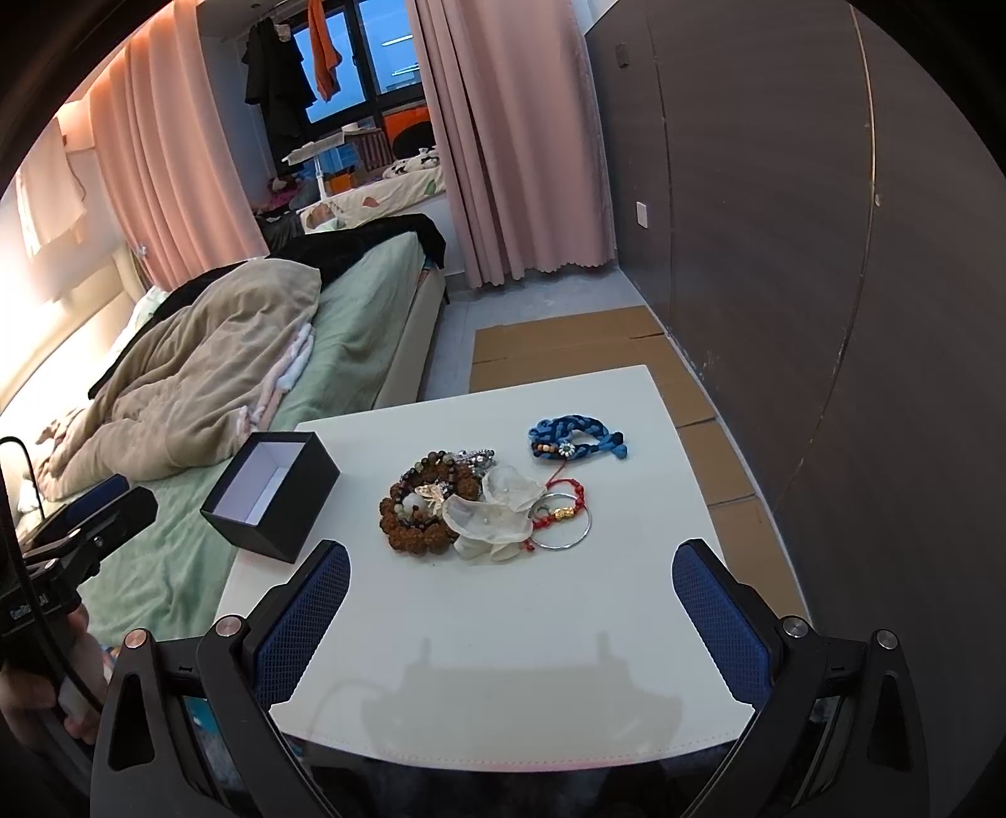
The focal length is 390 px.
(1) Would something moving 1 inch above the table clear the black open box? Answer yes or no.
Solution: No
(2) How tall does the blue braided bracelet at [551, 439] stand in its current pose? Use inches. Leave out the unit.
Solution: 0.8
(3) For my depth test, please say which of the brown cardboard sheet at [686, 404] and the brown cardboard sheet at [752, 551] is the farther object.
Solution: brown cardboard sheet at [686, 404]
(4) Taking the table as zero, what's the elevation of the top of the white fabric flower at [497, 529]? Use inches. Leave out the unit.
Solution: 1.1
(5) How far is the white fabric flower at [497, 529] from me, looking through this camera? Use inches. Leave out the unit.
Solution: 11.2
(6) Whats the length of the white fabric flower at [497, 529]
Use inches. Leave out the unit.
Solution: 2.3
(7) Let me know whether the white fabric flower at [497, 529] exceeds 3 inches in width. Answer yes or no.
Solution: No
